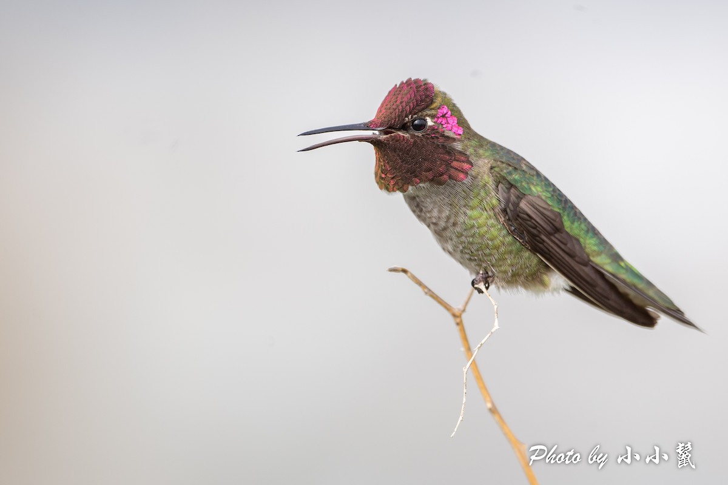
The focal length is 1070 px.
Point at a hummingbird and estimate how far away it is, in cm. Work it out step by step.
Pixel: (497, 207)
Edges: (372, 119), (698, 328)
Apparent span = √((698 - 372)² + (328 - 119)²) = 387 px
Physical span ≈ 8.7 cm
Distance = focal length · physical span / apparent span = 1070 · 8.7 / 387 = 24.1 cm
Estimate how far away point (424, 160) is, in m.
0.23
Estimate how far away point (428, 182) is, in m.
0.24
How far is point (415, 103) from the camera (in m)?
0.23
